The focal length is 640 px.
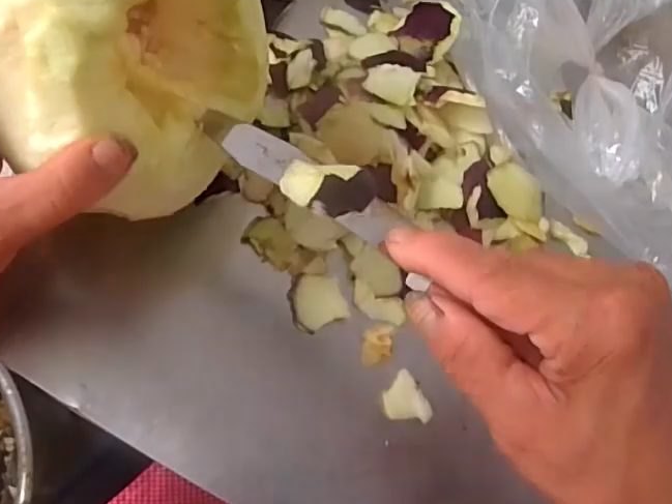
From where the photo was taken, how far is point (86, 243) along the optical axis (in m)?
0.286

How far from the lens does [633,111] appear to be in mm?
313

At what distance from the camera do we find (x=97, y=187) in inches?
8.09

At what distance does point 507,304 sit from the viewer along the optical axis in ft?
0.614

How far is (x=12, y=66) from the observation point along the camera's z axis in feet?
0.655

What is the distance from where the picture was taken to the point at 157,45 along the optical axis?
239 mm
